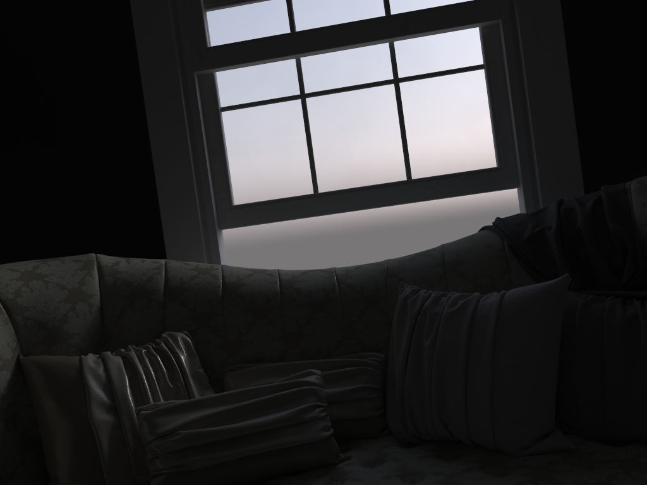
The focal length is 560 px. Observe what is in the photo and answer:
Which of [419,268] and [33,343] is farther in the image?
[419,268]

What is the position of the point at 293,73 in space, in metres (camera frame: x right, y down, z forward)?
(-0.14, -0.83, 2.57)

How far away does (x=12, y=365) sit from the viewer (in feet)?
5.46

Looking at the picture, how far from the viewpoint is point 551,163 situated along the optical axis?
7.75 feet

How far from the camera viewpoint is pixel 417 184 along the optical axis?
2.50m

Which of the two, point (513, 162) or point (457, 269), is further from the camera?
point (513, 162)

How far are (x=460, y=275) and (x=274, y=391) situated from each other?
29.4 inches

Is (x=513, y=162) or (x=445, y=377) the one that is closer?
(x=445, y=377)

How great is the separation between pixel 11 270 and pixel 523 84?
2109mm

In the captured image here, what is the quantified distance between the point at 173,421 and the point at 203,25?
5.92 feet

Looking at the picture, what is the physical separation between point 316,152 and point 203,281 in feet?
2.89

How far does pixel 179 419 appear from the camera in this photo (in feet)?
4.93

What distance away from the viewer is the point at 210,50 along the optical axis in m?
2.52

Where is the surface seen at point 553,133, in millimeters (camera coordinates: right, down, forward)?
(970, -506, 2359)

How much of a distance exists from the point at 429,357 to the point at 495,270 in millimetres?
451

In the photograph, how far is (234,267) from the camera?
215 cm

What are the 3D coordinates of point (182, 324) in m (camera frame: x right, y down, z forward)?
(-0.49, 0.25, 1.94)

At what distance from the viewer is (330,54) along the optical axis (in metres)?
2.55

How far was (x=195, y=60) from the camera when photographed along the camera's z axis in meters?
2.53

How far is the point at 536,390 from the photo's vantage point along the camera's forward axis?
4.78 ft

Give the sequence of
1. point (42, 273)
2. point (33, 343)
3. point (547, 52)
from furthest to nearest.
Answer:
1. point (547, 52)
2. point (42, 273)
3. point (33, 343)

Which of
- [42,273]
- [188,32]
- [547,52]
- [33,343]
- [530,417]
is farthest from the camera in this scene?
[188,32]

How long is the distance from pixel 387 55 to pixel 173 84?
972mm
